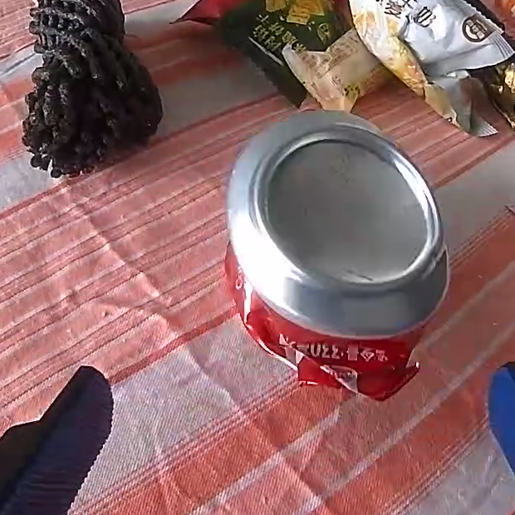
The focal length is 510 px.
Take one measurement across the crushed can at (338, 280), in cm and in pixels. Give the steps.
Physical size ≈ 7.5 cm
Edge pixels: (338, 112), (338, 386)
Size in pixels = 386 - 112 = 274 px
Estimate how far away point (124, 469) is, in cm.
12.8
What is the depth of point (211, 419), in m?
0.142
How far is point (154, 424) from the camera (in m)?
0.138
